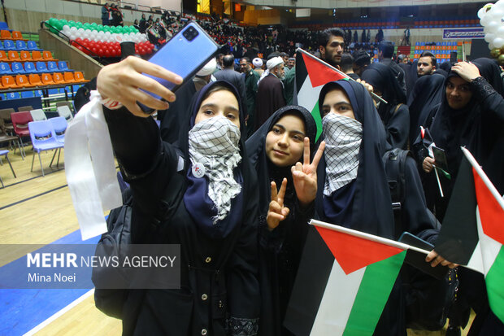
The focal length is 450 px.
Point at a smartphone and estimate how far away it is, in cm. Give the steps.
Position in the image: (183, 56)
Endpoints: (138, 105), (206, 32)
Span in the image = √((206 − 138)² + (105 − 32)²) = 100 px
Real span ≈ 15.5 cm
Depth = focal length × real span ÷ span in the image = 450 × 15.5 ÷ 100 = 69.8 cm
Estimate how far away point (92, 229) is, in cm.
68.7
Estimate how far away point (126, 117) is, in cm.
70.6
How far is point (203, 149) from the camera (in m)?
0.910
